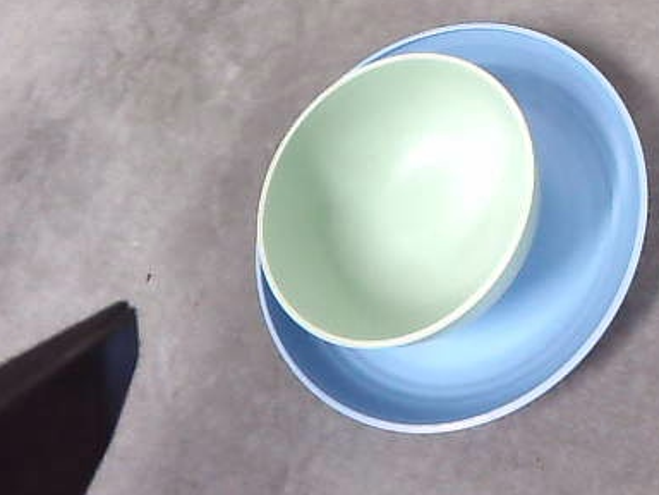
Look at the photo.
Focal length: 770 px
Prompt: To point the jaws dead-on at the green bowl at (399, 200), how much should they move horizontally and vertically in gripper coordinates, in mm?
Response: left: 12 / down: 97

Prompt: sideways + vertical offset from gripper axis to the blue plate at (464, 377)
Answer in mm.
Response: right: 18 / down: 148

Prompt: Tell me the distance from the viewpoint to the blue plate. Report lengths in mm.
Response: 339

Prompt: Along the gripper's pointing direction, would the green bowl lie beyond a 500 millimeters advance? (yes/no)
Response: no

